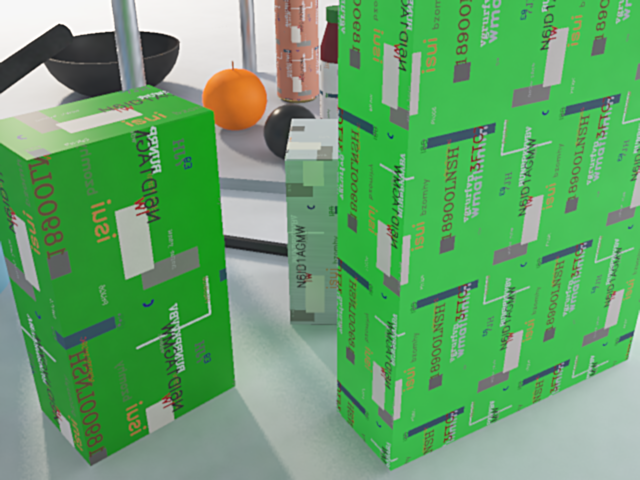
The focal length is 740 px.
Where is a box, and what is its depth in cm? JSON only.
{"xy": [117, 262], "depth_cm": 36.7}
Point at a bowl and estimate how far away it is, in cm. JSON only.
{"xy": [105, 51], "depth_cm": 106.2}
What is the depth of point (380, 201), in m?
0.34
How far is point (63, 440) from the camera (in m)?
0.42
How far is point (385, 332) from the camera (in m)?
0.36
